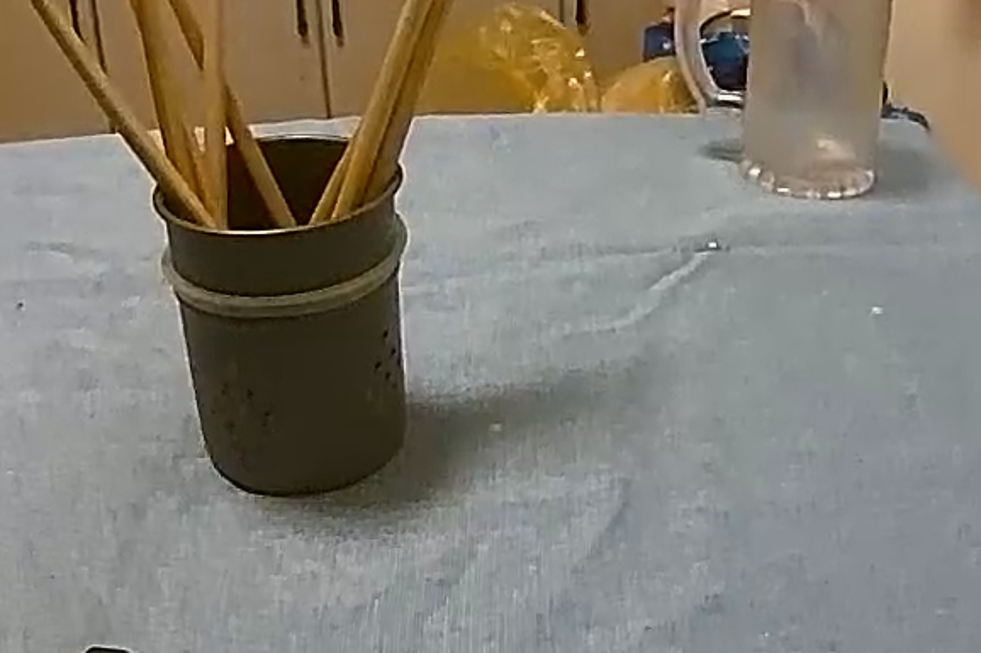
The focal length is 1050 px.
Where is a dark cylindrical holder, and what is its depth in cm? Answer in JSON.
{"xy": [294, 314], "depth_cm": 30.2}
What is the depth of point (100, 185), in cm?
57.3
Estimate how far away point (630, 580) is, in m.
0.311
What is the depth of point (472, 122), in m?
0.659
